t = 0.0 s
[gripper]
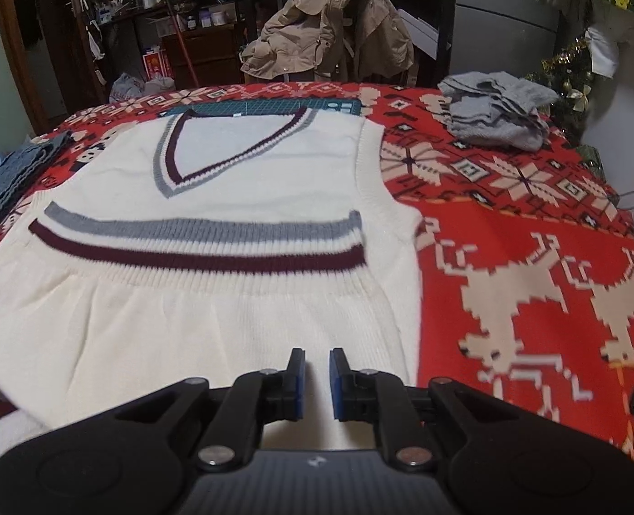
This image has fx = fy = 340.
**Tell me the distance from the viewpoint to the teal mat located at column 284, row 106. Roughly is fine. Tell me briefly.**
17 inches, roughly.

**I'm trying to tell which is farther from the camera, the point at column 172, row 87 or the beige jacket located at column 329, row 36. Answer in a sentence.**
The point at column 172, row 87 is the farther one.

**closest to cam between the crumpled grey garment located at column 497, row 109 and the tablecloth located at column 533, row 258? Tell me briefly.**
The tablecloth, by the look of it.

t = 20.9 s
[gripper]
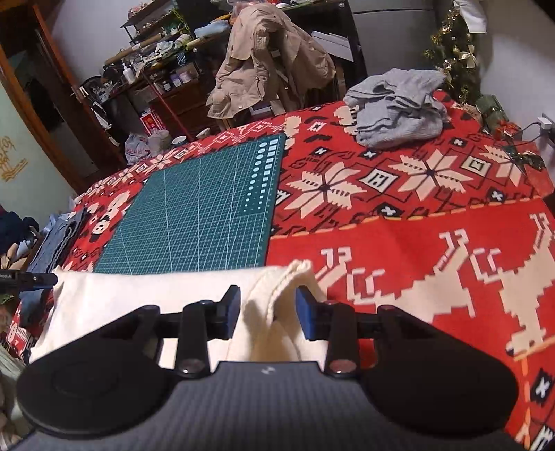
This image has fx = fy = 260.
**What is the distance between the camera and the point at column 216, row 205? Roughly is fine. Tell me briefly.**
Approximately 13 inches.

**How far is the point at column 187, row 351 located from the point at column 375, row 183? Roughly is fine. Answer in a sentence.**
I'd say 10 inches.

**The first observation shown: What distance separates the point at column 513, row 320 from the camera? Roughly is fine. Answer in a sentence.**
I'd say 7 inches.

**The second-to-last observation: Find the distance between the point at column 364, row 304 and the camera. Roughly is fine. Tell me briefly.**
Roughly 8 inches from the viewpoint.

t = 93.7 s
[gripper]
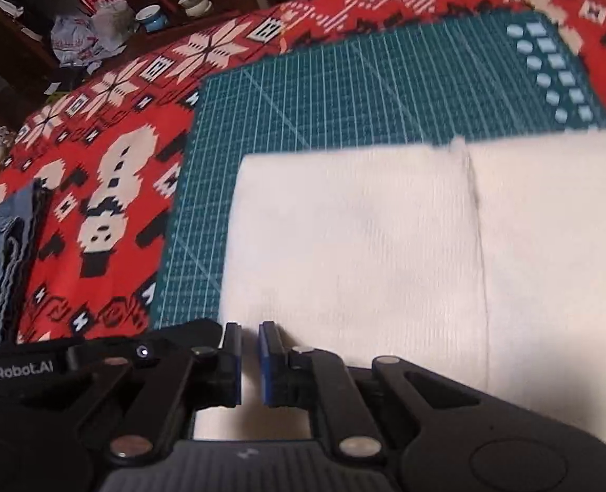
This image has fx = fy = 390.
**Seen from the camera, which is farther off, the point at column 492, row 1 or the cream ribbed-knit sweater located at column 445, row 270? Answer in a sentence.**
The point at column 492, row 1 is further away.

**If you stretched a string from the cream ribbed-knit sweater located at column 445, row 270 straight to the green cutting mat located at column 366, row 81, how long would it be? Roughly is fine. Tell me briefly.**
Best guess: 6 inches.

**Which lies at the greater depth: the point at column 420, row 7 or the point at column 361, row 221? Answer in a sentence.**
The more distant is the point at column 420, row 7.

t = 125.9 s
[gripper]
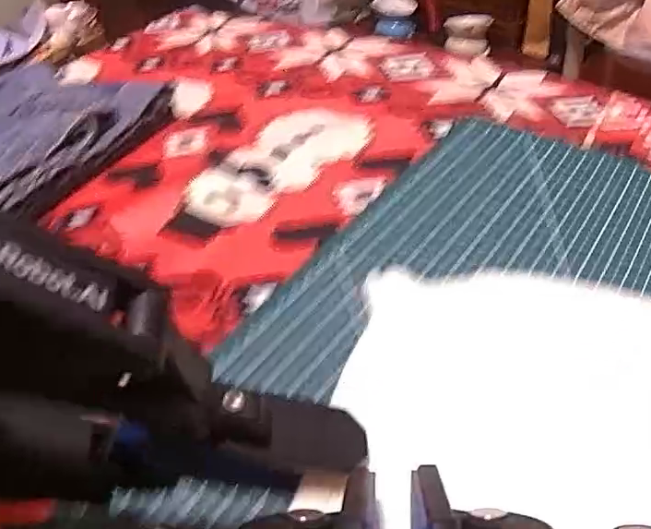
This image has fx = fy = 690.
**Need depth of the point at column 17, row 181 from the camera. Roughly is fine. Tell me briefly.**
Around 14 inches.

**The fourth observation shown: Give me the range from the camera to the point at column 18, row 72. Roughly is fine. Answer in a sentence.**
It's about 19 inches away.

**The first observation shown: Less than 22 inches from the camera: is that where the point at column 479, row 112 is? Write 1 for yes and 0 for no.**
1

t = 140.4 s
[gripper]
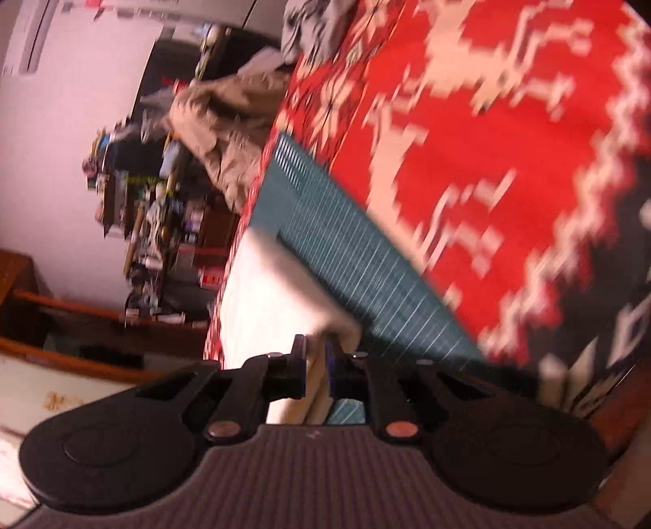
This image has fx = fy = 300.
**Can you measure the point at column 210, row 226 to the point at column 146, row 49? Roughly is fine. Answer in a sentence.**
The distance is about 52 inches.

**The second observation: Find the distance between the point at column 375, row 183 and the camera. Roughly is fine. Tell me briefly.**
10 inches or so.

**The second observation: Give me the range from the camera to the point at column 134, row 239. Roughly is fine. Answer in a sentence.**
I'd estimate 14 inches.

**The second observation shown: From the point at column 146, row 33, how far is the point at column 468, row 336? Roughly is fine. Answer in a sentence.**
I'd say 98 inches.

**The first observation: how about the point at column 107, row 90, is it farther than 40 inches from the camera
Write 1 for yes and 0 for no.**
1

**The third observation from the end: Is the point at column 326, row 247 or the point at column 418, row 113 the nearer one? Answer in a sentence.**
It looks like the point at column 326, row 247 is nearer.

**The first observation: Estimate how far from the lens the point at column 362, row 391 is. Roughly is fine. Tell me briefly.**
Roughly 4 inches from the viewpoint.

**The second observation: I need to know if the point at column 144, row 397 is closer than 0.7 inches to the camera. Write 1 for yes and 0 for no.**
0

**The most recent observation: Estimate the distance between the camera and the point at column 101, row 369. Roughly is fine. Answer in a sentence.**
It's about 64 inches away.

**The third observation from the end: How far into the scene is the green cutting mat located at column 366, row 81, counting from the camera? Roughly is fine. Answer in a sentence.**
It's about 10 inches away.

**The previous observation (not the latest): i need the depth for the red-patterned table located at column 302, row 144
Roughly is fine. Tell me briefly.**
About 16 inches.

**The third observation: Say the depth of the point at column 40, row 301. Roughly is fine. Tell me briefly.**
About 11 inches.

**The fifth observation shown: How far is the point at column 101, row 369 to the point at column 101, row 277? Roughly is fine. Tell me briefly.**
About 41 inches.

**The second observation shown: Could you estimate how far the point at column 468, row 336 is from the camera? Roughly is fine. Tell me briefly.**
Looks like 5 inches.

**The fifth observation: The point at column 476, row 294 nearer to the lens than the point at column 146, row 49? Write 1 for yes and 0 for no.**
1

